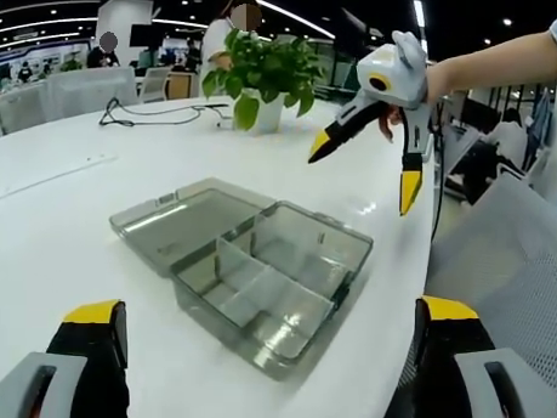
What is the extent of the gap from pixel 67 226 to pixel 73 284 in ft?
0.356

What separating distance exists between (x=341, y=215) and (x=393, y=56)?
0.234m

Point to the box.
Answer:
(274, 278)

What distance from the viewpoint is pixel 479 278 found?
0.216 m

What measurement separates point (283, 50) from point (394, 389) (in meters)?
0.720

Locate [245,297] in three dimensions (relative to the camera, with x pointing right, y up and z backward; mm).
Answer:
(-29, -80, -222)

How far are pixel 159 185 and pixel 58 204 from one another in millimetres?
171

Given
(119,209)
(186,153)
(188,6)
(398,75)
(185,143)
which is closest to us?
(398,75)

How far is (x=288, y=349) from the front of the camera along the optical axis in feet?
0.594

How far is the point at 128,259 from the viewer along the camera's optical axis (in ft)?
0.756

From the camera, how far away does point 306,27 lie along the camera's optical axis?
433.3 centimetres

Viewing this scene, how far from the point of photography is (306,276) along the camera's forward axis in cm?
25.5

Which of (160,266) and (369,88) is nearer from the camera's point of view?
(160,266)

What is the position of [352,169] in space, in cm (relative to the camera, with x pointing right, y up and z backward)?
(16.9, 8.8, -56.3)

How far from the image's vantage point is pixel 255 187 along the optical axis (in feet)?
1.356

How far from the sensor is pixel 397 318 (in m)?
0.217

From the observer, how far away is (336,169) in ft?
1.796

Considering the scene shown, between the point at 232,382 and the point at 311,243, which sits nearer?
the point at 232,382
